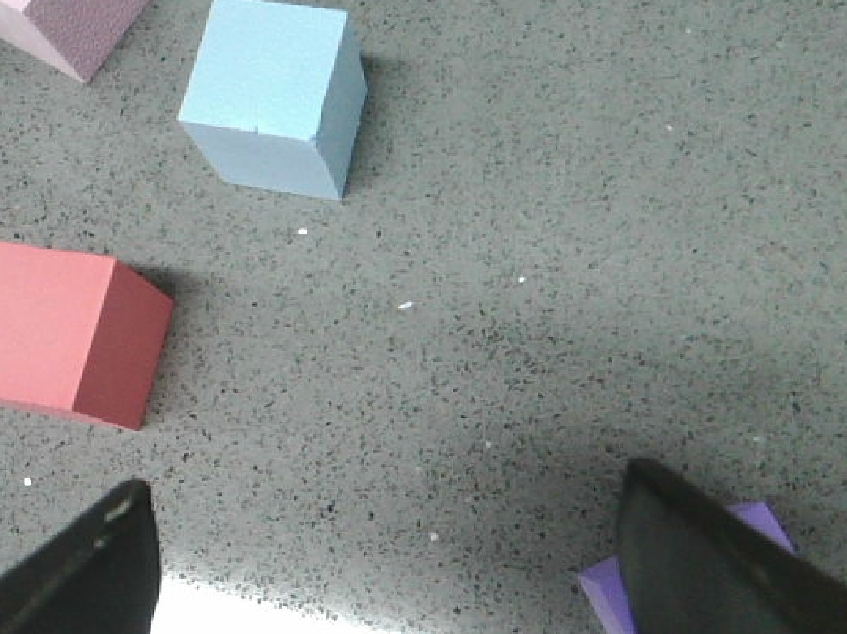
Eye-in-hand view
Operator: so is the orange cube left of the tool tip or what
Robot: yep
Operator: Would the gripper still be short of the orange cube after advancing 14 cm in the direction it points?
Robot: yep
